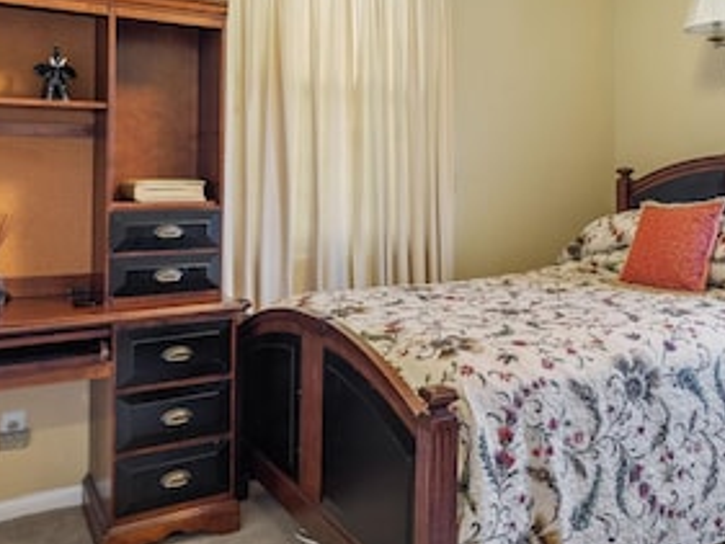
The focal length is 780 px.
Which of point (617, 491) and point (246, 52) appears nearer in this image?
point (617, 491)

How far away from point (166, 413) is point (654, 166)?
277 centimetres

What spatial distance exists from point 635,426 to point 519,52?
8.21 ft

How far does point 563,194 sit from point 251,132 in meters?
1.84

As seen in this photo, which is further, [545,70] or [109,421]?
[545,70]

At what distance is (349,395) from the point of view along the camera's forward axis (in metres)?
2.34

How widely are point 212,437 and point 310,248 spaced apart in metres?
0.95

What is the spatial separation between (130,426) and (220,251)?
667 millimetres

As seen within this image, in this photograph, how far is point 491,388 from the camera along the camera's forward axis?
76.3 inches

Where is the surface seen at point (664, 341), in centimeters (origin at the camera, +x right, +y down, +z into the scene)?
(91, 21, 225)

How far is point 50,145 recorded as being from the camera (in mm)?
3167

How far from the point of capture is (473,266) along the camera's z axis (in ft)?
13.2

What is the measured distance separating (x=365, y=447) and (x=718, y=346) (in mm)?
1113

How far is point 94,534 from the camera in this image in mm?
2963

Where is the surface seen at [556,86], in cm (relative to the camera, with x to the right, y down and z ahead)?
(109, -104, 415)

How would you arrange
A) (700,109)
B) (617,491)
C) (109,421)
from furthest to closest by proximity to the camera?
(700,109) → (109,421) → (617,491)

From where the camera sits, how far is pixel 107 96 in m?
2.86

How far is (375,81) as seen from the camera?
3573 millimetres

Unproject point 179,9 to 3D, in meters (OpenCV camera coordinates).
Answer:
(-0.66, -0.98, 2.92)

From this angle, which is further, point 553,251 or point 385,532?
point 553,251

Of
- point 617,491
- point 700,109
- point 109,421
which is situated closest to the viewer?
point 617,491

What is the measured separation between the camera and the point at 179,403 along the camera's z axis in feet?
9.51

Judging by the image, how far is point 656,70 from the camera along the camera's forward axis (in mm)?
3998
